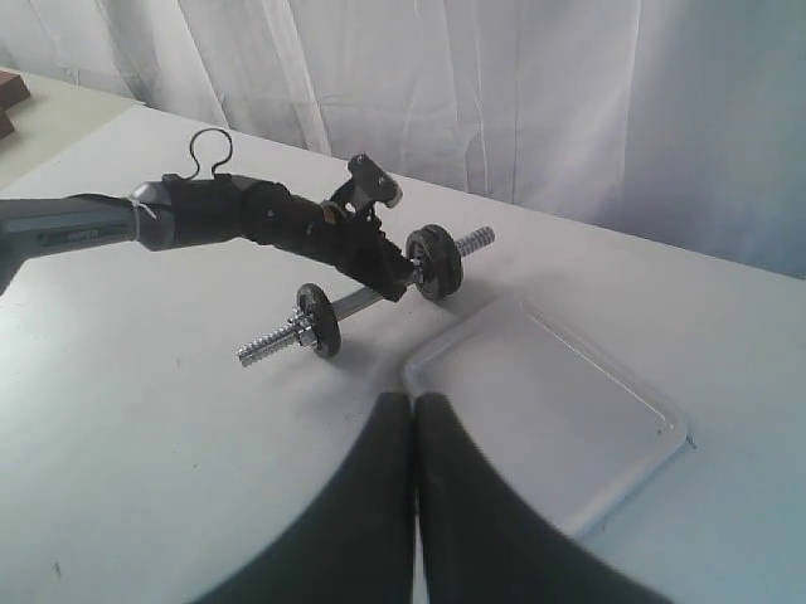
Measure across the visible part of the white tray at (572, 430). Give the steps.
Actual size ≈ 26.6 cm
Edge pixels: (460, 323), (635, 487)
Size in the image = sqrt((635 - 460)^2 + (487 - 323)^2) = 240 px
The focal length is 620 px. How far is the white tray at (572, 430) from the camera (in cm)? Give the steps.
Distance = focal length * actual size / size in the image = 620 * 26.6 / 240 = 68.7 cm
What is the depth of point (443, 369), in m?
0.724
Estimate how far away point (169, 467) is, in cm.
67.6
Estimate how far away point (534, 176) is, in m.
0.926
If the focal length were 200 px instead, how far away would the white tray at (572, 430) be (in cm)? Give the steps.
Distance = focal length * actual size / size in the image = 200 * 26.6 / 240 = 22.2 cm
